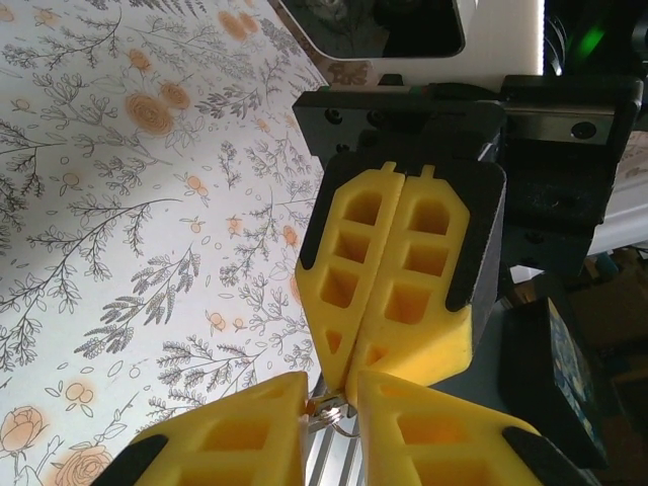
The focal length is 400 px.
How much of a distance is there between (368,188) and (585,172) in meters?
0.07

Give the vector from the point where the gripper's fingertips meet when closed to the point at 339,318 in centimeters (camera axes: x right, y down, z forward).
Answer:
(0.1, -1.4, 1.3)

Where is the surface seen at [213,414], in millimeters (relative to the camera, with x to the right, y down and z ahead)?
(-21, 31, 70)

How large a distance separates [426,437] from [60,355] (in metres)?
0.21

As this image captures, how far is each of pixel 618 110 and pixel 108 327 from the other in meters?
0.26

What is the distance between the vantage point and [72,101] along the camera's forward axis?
273 millimetres

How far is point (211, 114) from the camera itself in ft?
1.24

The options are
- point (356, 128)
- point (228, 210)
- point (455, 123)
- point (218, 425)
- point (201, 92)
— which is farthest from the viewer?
point (201, 92)

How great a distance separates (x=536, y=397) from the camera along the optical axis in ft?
1.73

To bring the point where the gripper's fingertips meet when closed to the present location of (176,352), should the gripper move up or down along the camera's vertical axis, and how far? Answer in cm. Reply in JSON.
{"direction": "down", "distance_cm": 3.7}

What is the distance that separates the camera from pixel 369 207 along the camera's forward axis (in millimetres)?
117

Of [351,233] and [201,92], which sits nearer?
[351,233]

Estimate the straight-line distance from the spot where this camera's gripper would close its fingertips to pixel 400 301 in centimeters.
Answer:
2.9

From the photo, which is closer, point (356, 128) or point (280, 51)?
point (356, 128)

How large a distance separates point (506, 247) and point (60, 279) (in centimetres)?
23.3

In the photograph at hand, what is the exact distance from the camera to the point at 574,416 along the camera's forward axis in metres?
0.51

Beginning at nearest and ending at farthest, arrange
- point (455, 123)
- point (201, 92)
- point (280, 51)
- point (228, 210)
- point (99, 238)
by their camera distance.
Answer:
point (455, 123), point (99, 238), point (228, 210), point (201, 92), point (280, 51)

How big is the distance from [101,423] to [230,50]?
0.40m

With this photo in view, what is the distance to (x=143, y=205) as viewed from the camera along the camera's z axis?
283mm

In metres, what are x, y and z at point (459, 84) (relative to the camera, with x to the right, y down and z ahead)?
(0.043, -0.052, 0.127)

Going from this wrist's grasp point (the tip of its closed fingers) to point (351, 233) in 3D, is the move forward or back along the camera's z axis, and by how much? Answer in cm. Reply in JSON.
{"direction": "forward", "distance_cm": 1.8}

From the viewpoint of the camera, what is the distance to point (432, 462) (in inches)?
2.26

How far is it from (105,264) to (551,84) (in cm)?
25.0

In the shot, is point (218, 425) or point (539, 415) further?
point (539, 415)

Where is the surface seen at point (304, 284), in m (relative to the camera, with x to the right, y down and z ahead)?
(-0.007, 0.012, 0.114)

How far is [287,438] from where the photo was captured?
6.2 centimetres

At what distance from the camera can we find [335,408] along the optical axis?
0.340 feet
